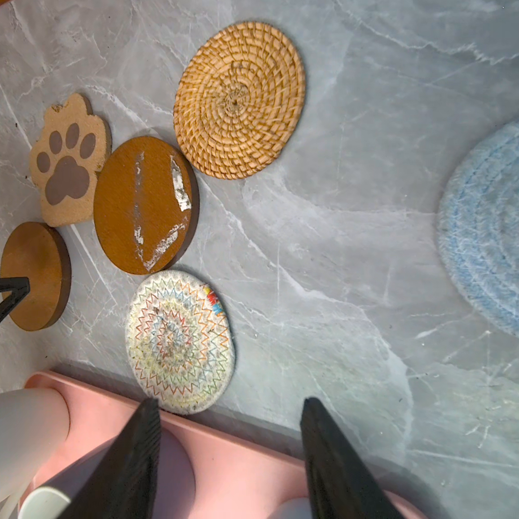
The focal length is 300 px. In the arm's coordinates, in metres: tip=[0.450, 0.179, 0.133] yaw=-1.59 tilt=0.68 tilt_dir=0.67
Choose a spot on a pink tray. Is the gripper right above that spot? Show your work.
Pink tray: at (247, 478)
Spot straight below the gripper: (314, 330)
Offset right in the image ~ -0.049 m
Offset up in the image ~ -0.102 m
Image right, in the arm's axes = (cos(yaw), sin(yaw)) = (cos(-1.59), sin(-1.59)) = (-0.019, -1.000)
Image up, in the arm's axes = (-sin(yaw), cos(yaw)) = (1.000, -0.019)
Move = offset right * image right + offset up * image up = -0.049 * (-0.019, -1.000) + (-0.102) * (1.000, -0.019) = (-0.101, 0.051) m
Goal = tip + move = (0.450, 0.179) + (-0.101, 0.051) = (0.349, 0.230) m
Length of the move = sqrt((-0.101)**2 + 0.051**2) = 0.113 m
Lined up (within 0.02 m)? 0.113 >= 0.02, so no
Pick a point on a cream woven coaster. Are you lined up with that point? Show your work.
Cream woven coaster: at (241, 91)
Spot straight below the gripper: (314, 330)
Offset right in the image ~ -0.049 m
Offset up in the image ~ 0.159 m
Image right, in the arm's axes = (cos(yaw), sin(yaw)) = (cos(-1.59), sin(-1.59)) = (-0.019, -1.000)
Image up, in the arm's axes = (-sin(yaw), cos(yaw)) = (1.000, -0.019)
Move = offset right * image right + offset up * image up = -0.049 * (-0.019, -1.000) + 0.159 * (1.000, -0.019) = (0.160, 0.046) m
Goal = tip + move = (0.450, 0.179) + (0.160, 0.046) = (0.610, 0.225) m
Length of the move = sqrt(0.160**2 + 0.046**2) = 0.166 m
Lined up (within 0.02 m)? 0.166 >= 0.02, so no
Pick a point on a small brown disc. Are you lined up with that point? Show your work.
Small brown disc: at (34, 257)
Spot straight below the gripper: (314, 330)
Offset right in the image ~ -0.288 m
Offset up in the image ~ 0.045 m
Image right, in the arm's axes = (cos(yaw), sin(yaw)) = (cos(-1.59), sin(-1.59)) = (-0.019, -1.000)
Image up, in the arm's axes = (-sin(yaw), cos(yaw)) = (1.000, -0.019)
Move = offset right * image right + offset up * image up = -0.288 * (-0.019, -1.000) + 0.045 * (1.000, -0.019) = (0.050, 0.287) m
Goal = tip + move = (0.450, 0.179) + (0.050, 0.287) = (0.500, 0.466) m
Length of the move = sqrt(0.050**2 + 0.287**2) = 0.291 m
Lined up (within 0.02 m)? 0.291 >= 0.02, so no
